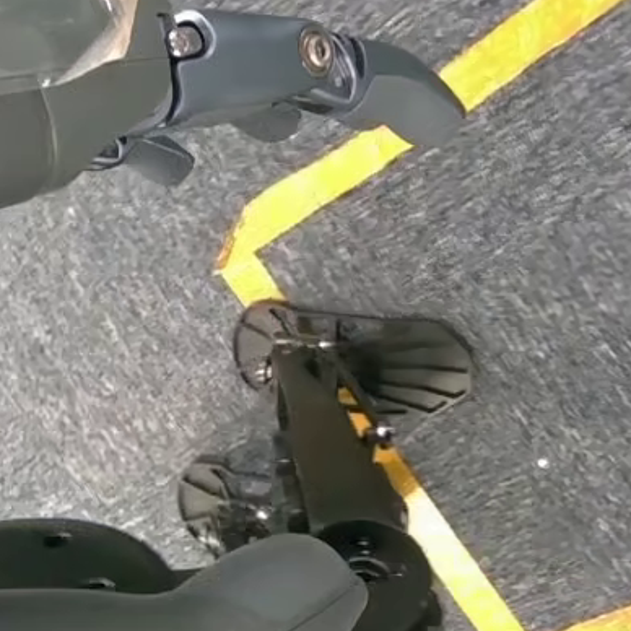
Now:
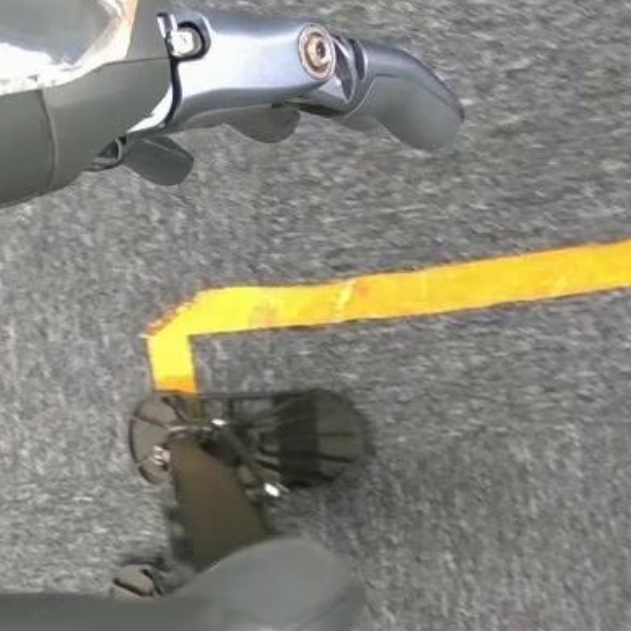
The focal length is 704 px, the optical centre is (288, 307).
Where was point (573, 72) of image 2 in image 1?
out of view
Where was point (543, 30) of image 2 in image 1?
out of view
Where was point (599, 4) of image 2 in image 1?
out of view
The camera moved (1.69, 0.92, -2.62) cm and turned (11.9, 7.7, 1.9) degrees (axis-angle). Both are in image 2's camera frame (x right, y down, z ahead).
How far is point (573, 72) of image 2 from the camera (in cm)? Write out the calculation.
Same point in image 1: out of view, so can't triangulate
Depth: about 39.1 cm
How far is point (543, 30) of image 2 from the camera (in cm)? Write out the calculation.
Same point in image 1: out of view, so can't triangulate
Depth: about 38.9 cm
